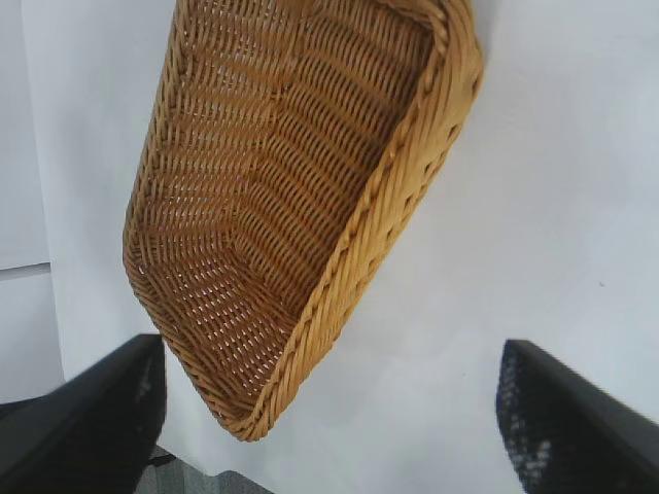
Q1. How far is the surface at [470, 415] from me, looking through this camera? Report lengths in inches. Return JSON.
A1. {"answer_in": 11.8}

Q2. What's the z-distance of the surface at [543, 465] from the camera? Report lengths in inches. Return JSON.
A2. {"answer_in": 4.0}

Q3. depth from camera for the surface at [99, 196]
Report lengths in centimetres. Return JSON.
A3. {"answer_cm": 56.0}

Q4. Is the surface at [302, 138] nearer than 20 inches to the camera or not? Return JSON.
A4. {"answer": true}

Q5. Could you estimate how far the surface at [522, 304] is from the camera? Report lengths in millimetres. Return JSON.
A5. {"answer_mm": 273}

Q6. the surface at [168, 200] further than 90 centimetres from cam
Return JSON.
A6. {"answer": false}

